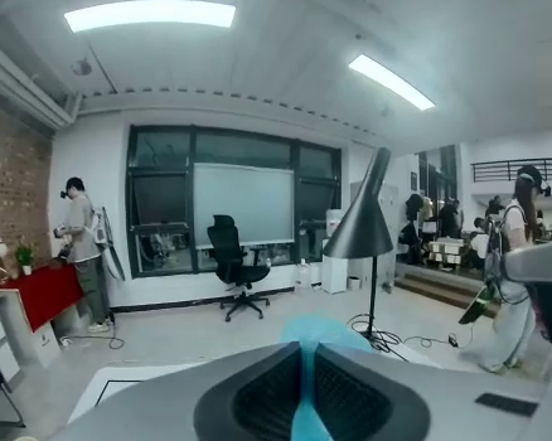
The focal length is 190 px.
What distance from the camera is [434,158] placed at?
4522 mm

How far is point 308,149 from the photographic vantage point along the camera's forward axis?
11.129 ft

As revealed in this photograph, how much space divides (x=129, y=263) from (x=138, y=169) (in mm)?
1296

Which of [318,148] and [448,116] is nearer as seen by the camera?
[448,116]

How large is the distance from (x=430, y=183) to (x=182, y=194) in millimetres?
5787

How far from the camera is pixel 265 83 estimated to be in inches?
89.59

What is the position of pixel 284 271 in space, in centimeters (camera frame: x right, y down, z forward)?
(12.1, 79.5, 290.5)

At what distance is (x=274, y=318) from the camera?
2.01m

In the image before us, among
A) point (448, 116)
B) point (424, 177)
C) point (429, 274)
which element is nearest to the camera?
point (448, 116)

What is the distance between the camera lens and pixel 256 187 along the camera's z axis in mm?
3061

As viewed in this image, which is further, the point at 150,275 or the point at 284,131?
the point at 284,131

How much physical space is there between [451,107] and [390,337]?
3.25 m

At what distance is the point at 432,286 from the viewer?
233.9 centimetres

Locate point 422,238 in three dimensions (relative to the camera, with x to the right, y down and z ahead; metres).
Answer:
(3.461, 0.331, 3.768)

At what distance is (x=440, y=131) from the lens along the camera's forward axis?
8.613ft

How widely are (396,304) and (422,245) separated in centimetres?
200.1

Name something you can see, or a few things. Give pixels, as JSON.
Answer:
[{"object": "blue bag", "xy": [309, 427]}]

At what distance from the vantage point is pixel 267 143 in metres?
3.18
